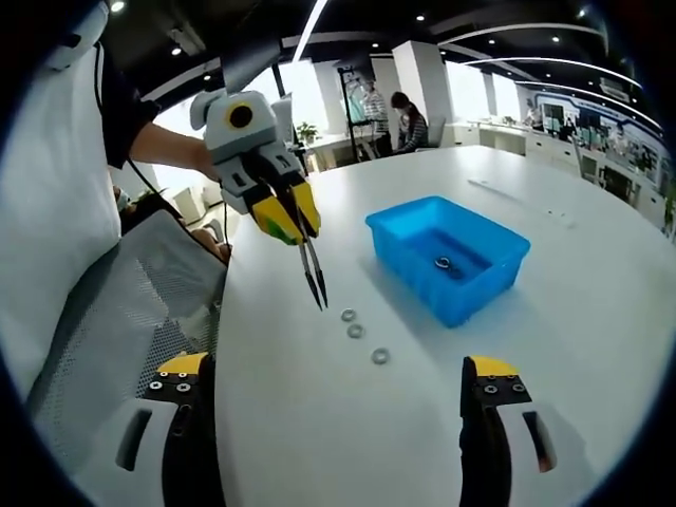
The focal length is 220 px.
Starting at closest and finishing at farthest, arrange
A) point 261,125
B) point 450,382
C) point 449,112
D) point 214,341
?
point 450,382 → point 261,125 → point 214,341 → point 449,112

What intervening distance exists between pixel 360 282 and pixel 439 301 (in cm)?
10.1

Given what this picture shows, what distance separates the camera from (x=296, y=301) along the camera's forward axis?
0.250 meters

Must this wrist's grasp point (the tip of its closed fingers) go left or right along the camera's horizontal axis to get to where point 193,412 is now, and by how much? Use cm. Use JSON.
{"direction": "left", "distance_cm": 5.6}

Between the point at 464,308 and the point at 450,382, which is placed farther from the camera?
the point at 464,308

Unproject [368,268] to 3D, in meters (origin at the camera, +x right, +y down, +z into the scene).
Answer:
(0.035, 0.012, 0.274)

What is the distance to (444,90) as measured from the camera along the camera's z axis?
3.036 metres

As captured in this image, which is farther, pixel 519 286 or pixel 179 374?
pixel 519 286

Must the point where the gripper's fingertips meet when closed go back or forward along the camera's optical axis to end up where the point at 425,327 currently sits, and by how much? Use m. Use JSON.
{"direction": "forward", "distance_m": 0.059}

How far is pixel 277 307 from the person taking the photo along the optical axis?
248mm

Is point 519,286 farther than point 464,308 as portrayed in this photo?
Yes

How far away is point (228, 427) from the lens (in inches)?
5.10

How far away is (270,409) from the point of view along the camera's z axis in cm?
14.5

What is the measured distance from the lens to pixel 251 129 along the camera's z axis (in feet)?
0.596

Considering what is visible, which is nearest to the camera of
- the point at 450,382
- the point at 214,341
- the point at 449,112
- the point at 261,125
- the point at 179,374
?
the point at 179,374

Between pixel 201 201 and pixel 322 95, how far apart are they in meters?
3.052

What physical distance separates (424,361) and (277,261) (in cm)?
25.4

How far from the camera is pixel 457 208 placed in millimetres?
258

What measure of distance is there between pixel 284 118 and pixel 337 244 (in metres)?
0.775

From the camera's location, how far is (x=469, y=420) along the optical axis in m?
0.058

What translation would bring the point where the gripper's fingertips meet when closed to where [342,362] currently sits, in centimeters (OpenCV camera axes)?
(-0.1, 2.6, 4.9)

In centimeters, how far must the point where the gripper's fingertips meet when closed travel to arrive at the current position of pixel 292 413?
7.3

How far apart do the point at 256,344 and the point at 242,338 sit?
0.022m

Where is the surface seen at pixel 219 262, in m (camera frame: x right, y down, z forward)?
(-0.209, 0.006, 0.349)

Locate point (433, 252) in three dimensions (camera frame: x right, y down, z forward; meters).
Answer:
(0.121, -0.008, 0.268)

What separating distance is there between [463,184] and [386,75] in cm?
456.1

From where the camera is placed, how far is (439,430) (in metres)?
0.107
